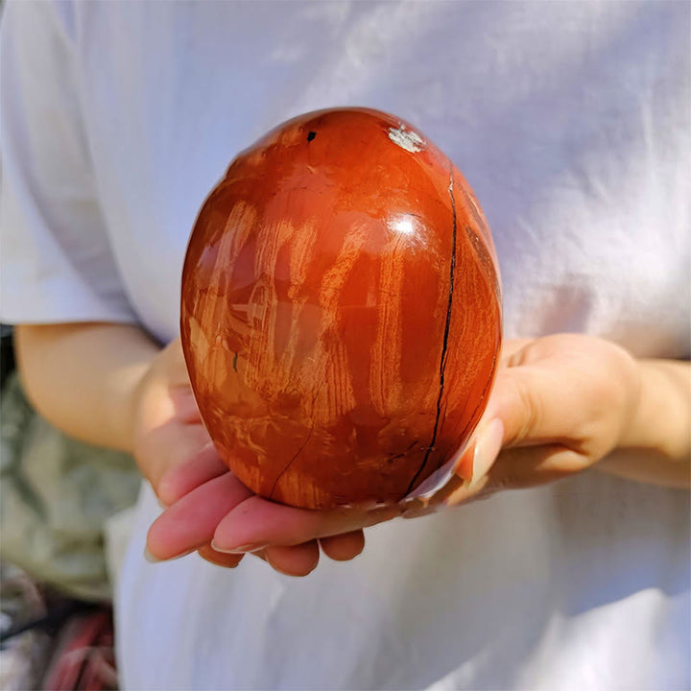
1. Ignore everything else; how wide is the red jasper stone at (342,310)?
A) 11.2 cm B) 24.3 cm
A)
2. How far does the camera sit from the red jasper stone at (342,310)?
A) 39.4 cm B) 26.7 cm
A)
